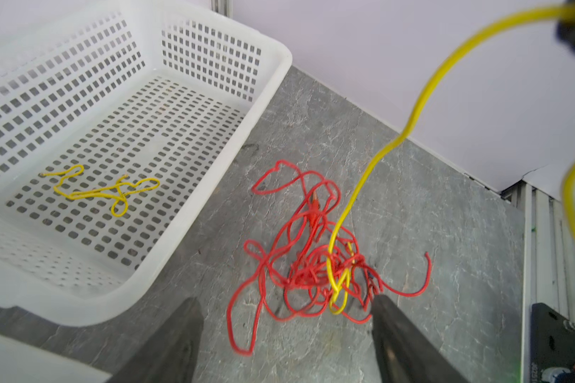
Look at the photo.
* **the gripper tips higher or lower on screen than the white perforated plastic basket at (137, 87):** Lower
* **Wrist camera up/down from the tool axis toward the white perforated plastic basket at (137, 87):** Up
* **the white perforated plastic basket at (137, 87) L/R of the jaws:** Left
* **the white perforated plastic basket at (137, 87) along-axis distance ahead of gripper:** 33.2 cm
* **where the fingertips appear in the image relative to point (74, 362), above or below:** Above
